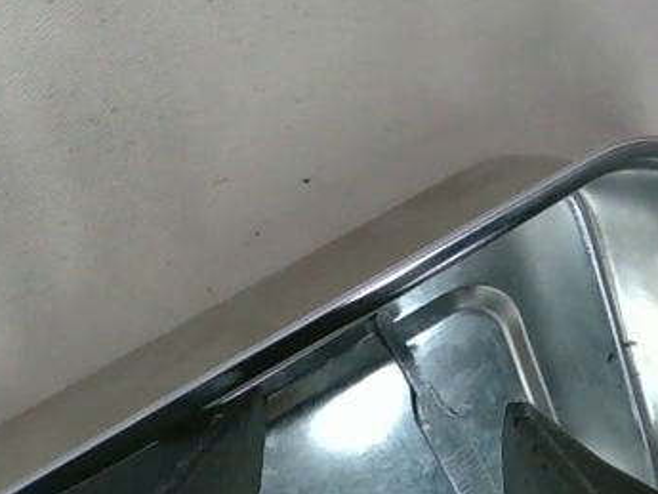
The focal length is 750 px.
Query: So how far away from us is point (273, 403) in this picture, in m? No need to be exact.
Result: I'd say 0.16 meters.
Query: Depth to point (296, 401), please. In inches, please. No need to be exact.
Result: Estimated at 6 inches.
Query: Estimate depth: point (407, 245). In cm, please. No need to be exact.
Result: Roughly 15 centimeters.
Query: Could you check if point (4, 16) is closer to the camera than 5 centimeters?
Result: No.
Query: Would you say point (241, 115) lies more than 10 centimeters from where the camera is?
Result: Yes.
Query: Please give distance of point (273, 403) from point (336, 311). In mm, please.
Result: Roughly 40 millimeters.
